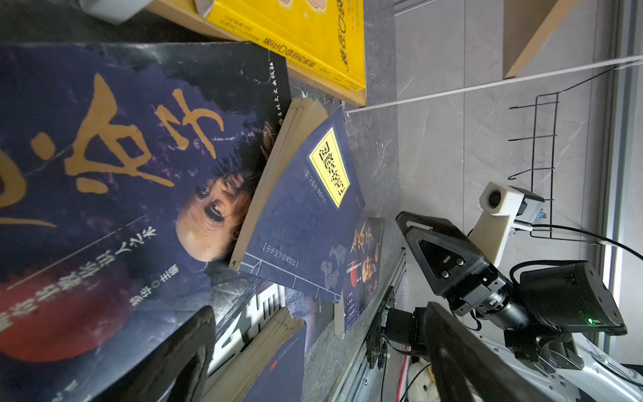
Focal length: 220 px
Suppose a person claims the dark book at 360,281 is closer to the lens than the navy book at 302,235. Is that person wrong or right?
wrong

A rangefinder aimed at the dark book at 360,281 accidentally measured the yellow book at 313,31 instead. Is the resulting reading for the dark book at 360,281 too high or too low?
too low

